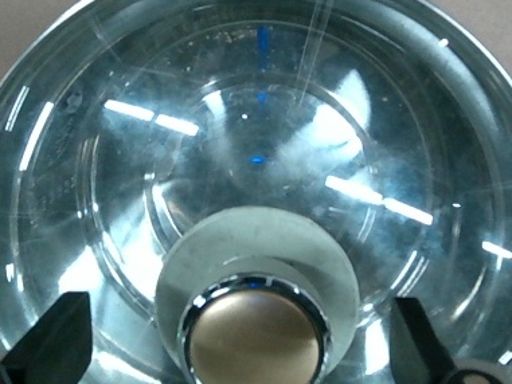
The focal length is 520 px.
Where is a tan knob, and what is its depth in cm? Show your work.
Position in the image: (253, 347)
Edge pixels: (190, 362), (321, 336)
Apparent size = sqrt((321 - 190)^2 + (362 - 336)^2) = 134 px
True size ≈ 3.7 cm
Depth = focal length * true size / apparent size = 520 * 3.7 / 134 = 14.4 cm
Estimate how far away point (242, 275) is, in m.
0.149
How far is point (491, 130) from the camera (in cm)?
21.0
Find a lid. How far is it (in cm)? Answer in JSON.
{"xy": [250, 78], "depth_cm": 27.9}
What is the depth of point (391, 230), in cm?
28.4
